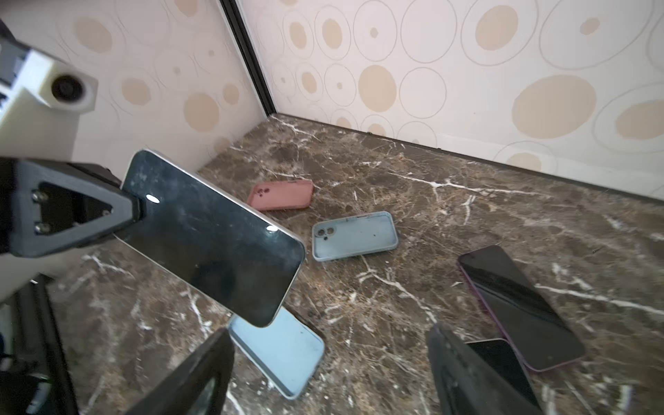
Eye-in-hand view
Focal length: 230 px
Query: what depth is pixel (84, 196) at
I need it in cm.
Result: approx. 18.9 centimeters
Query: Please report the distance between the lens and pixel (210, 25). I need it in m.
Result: approx. 0.644 meters
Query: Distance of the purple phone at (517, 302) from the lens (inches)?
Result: approx. 11.7 inches
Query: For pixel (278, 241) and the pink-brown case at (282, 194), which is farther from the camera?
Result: the pink-brown case at (282, 194)
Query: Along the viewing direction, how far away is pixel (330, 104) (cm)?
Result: approx. 68.1 centimeters
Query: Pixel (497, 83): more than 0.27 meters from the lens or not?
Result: yes
